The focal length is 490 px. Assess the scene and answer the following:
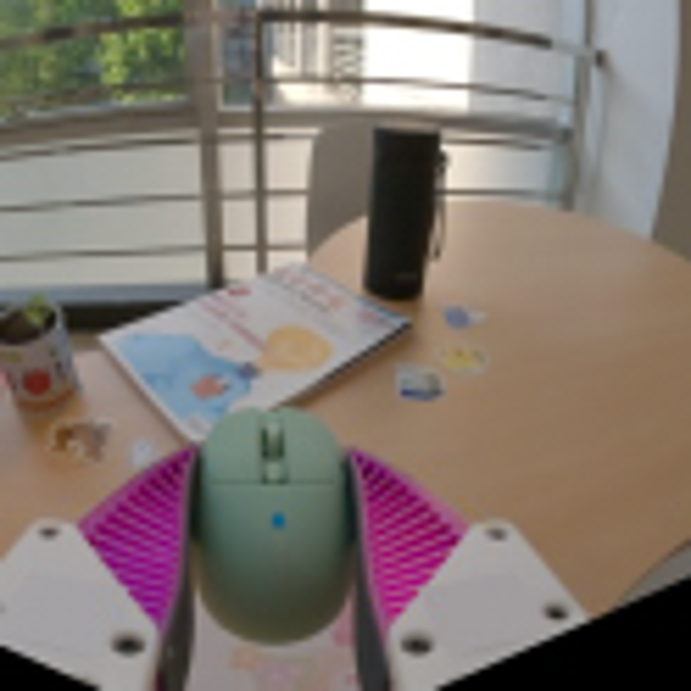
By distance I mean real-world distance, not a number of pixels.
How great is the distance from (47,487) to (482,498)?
35.7cm

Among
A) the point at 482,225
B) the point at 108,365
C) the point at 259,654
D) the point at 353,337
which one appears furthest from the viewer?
the point at 482,225

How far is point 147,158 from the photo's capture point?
5.002 feet

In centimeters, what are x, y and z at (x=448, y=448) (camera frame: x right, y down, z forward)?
(9.4, 9.3, 42.6)

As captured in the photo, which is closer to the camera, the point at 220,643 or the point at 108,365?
the point at 220,643

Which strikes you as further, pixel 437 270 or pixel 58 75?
pixel 58 75

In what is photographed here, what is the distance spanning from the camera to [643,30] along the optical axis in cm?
125.0

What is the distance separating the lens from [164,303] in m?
1.739

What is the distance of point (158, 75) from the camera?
4.568ft

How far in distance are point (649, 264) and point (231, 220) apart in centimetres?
141.8

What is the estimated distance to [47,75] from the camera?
1278mm

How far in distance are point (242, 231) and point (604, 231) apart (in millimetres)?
1288

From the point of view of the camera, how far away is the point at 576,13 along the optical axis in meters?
1.531

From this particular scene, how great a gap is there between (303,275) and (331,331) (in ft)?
0.429

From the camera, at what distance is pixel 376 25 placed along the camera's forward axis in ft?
4.487

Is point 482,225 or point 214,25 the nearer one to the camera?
point 482,225

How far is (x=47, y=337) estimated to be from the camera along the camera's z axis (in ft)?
1.216

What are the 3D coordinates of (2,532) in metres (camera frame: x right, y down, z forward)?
(-0.257, 0.162, 0.293)

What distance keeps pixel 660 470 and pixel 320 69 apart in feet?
5.211

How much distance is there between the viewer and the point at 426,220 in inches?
22.16

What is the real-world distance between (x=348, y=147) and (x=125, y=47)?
0.877 m

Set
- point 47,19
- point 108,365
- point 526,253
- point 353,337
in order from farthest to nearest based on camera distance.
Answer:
point 47,19
point 526,253
point 353,337
point 108,365

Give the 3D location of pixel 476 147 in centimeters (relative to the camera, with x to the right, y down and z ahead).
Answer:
(56.3, -78.5, 184.2)
